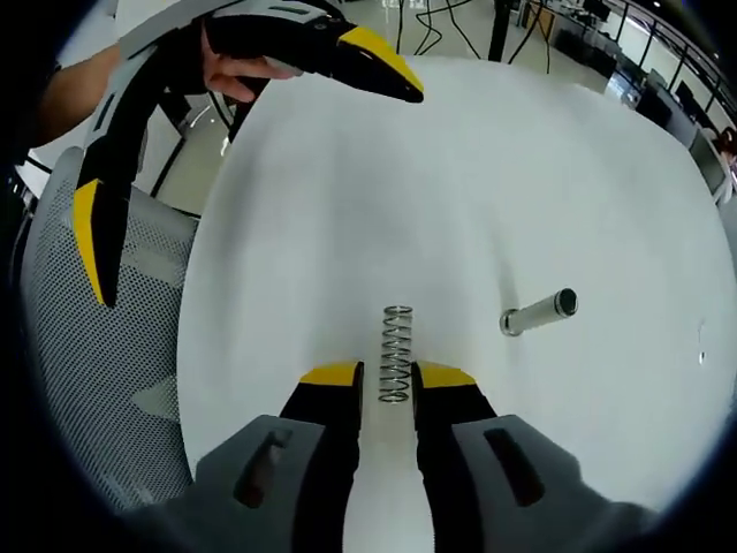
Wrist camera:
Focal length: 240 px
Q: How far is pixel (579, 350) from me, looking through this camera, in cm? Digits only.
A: 11.4
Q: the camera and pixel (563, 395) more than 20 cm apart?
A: no
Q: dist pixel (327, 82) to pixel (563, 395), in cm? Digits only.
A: 41.8
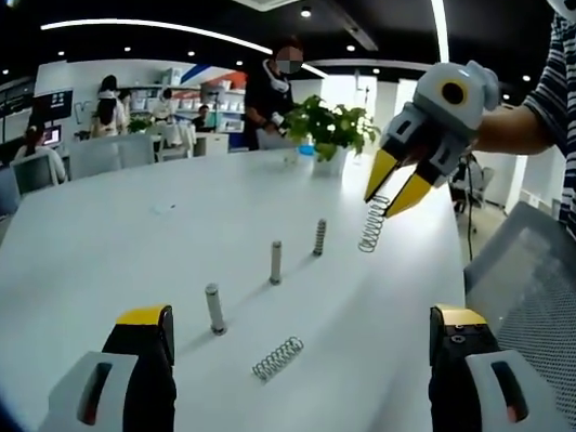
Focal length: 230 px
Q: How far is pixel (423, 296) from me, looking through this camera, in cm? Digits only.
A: 26.8
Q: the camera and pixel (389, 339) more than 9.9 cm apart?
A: yes
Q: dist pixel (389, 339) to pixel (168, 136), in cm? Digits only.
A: 295.9
